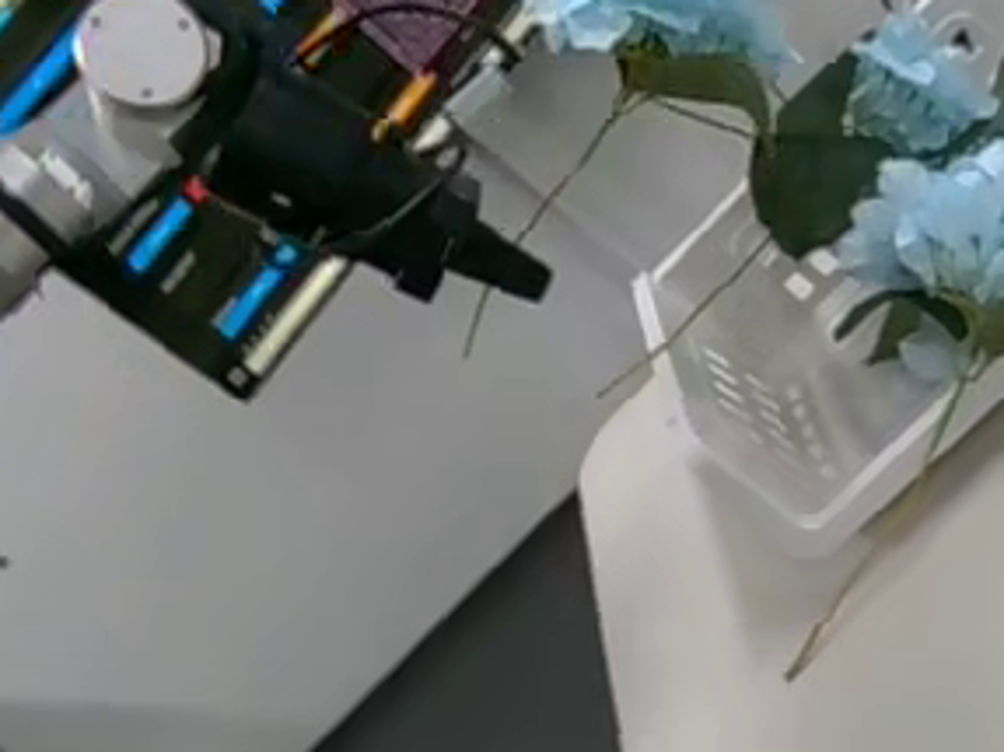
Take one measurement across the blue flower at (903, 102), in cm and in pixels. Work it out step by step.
Physical span ≈ 6.3 cm
Opposite edges: (876, 130), (953, 54)
Apparent span = sqrt((953 - 876)^2 + (130 - 54)^2) = 108 px
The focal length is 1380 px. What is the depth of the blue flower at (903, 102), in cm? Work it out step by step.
Depth = focal length * physical span / apparent span = 1380 * 6.3 / 108 = 80.5 cm
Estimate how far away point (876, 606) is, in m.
0.776
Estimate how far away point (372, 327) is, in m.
2.616
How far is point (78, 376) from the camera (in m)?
2.545
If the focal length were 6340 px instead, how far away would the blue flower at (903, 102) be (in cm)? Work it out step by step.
Depth = focal length * physical span / apparent span = 6340 * 6.3 / 108 = 369.8 cm
